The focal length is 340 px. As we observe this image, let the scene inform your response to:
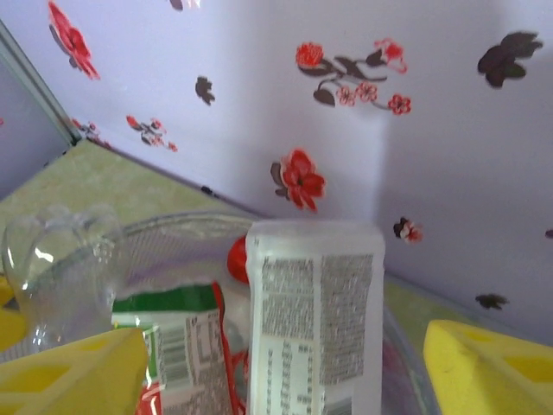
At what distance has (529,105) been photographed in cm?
25.3

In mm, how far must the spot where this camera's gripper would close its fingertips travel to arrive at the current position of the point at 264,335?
55

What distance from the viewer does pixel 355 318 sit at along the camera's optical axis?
0.468 feet

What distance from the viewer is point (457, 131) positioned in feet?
0.980

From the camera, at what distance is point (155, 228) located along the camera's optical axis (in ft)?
0.809

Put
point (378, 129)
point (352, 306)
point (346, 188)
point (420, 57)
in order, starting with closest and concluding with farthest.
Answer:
1. point (352, 306)
2. point (420, 57)
3. point (378, 129)
4. point (346, 188)

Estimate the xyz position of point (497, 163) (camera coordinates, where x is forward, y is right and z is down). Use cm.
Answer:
(29.9, 19.6, -4.0)

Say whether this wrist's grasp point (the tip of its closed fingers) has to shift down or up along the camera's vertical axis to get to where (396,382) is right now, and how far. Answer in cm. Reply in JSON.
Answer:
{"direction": "down", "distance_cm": 5.0}

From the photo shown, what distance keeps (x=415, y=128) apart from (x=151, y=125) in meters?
0.440

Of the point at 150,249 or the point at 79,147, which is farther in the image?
the point at 79,147

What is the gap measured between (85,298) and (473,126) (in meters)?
0.330

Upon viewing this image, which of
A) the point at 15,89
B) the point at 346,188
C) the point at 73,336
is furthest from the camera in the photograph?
the point at 15,89

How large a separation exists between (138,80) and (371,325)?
0.501 metres

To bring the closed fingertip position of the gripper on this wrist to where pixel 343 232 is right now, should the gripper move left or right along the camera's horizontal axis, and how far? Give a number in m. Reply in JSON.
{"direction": "right", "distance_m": 0.026}

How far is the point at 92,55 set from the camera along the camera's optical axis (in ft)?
1.713

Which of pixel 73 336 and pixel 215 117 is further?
pixel 215 117

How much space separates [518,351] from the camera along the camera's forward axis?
0.071 m

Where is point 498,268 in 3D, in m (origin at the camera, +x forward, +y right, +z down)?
(0.387, 0.256, 0.070)

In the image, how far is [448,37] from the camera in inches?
9.85

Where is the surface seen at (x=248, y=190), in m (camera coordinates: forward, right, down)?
(0.560, -0.051, -0.029)

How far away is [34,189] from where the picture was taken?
66.9cm

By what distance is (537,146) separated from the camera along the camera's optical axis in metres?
0.271

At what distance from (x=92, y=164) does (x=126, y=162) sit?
0.250 ft

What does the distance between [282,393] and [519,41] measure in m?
0.269

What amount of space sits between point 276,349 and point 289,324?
1.3cm

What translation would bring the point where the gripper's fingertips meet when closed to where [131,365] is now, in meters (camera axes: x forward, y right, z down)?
(-0.007, -0.040, 0.004)

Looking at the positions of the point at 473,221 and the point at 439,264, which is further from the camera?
the point at 439,264
